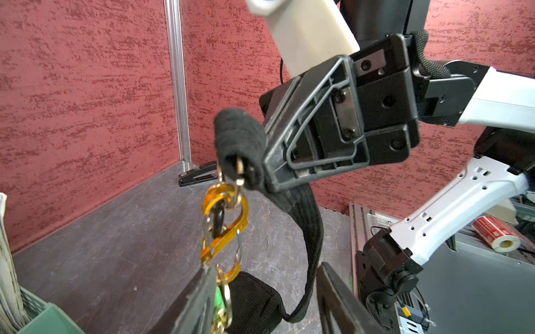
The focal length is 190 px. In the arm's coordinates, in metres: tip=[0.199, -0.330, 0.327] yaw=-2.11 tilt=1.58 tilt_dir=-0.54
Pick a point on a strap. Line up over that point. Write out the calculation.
Strap: pixel (240, 135)
Spot straight below the gripper: (265, 271)
Offset right in the image: about -0.016 m
Offset up in the image: about -0.003 m
Image right, in the arm's axes = (cos(yaw), sin(yaw)) = (cos(-2.11), sin(-2.11)) = (-0.513, -0.858)
Image up, in the arm's axes = (-sin(yaw), cos(yaw)) = (0.858, -0.513)
Move = offset right * image right + offset up * image up = -0.016 * (-0.513, -0.858) + (-0.003) * (0.858, -0.513) = (0.006, 0.015) m
Target = tip + move = (0.199, -0.330) + (0.006, 0.015) = (0.205, -0.315) m
Length of the move = sqrt(0.006^2 + 0.015^2) = 0.016 m
Lined up before moving (within 0.02 m)? 0.016 < 0.02, so yes
